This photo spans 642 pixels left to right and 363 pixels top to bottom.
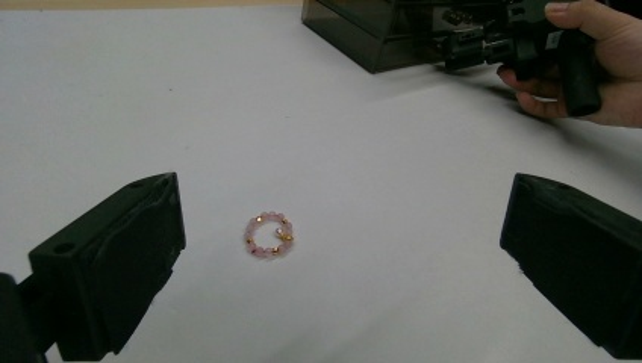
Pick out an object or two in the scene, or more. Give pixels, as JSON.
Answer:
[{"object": "small bead ring", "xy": [270, 235]}]

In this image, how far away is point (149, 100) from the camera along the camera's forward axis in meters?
0.236

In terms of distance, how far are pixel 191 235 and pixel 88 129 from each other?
0.348 ft

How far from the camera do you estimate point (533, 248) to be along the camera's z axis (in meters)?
0.082

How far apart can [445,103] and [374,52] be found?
0.290 ft

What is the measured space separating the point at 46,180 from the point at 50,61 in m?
0.129

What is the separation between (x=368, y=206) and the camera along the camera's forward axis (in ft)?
0.678

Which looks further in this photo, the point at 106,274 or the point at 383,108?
the point at 383,108

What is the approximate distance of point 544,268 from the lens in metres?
0.079

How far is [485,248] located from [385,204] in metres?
0.066

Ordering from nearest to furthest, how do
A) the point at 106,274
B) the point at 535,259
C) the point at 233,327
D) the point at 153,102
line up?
the point at 106,274
the point at 535,259
the point at 233,327
the point at 153,102

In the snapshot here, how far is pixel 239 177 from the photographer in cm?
20.1

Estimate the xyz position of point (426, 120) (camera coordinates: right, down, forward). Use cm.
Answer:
(9.5, -5.6, 29.8)

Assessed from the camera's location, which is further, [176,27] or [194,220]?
[176,27]

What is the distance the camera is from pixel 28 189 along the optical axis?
165 mm

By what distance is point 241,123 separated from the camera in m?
0.239

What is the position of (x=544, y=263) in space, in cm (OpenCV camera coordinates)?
(5.4, 2.0, 7.9)

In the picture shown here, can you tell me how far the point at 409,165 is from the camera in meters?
0.246
